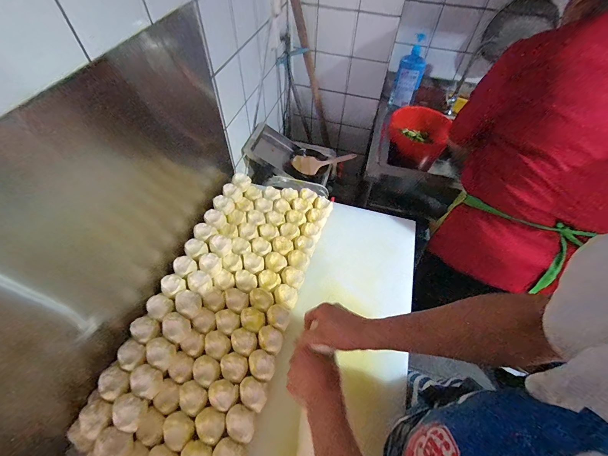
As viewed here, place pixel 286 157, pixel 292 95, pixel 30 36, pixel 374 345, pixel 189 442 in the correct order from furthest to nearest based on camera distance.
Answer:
pixel 292 95, pixel 286 157, pixel 30 36, pixel 189 442, pixel 374 345

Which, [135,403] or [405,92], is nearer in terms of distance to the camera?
[135,403]

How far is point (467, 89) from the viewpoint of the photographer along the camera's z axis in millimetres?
1277

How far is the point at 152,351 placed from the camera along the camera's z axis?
0.549 metres

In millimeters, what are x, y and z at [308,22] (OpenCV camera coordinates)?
(19, -774, 1048)

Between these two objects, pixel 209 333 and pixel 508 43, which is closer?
pixel 209 333

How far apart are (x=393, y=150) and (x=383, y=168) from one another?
214 millimetres

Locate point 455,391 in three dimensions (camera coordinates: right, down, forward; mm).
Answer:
(270, 293, 500)

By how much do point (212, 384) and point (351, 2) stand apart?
125.0 cm

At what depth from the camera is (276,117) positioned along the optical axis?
1.286 m

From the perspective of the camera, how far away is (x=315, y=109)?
1.317 m

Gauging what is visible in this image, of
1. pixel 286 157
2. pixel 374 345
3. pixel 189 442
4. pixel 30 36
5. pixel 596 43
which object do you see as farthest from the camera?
pixel 286 157

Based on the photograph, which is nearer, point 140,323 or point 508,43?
point 140,323

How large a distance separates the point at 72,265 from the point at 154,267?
0.238 metres

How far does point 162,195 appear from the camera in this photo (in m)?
0.893

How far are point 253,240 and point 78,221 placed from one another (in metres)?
0.468

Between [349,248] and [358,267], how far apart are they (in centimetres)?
6.4

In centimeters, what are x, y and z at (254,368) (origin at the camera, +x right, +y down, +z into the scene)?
(-10.1, 28.6, 57.1)

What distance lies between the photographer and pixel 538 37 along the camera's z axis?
62.7cm

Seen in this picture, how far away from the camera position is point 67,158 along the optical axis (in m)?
0.743

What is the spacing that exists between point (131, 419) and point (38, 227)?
527mm

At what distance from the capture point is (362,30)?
3.523 ft

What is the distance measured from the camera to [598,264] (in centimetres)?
30.4
